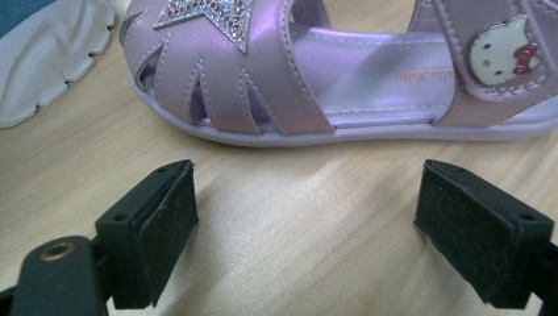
**Need depth of the point at (38,120) from the camera. Report lengths in mm.**
121 millimeters

**I need to know which of the point at (355,88) and the point at (541,65) is farther from the camera.**
the point at (355,88)

**depth check: the point at (354,291) beyond the point at (30,80)? Answer yes or no.**
no

**Distance, the point at (199,287) to the point at (38,120)? Report lengths in mm.**
101 millimeters

**What's the z-distance of the point at (66,184) from the camera? Report lengths in mm.**
108 millimeters

**I'd like to know the distance between the point at (355,88) and the point at (30,80). Report lengths in mm.**
131 millimeters

**What's the range from the camera to the point at (199,287)? Report lengths in mm.**
92 millimeters

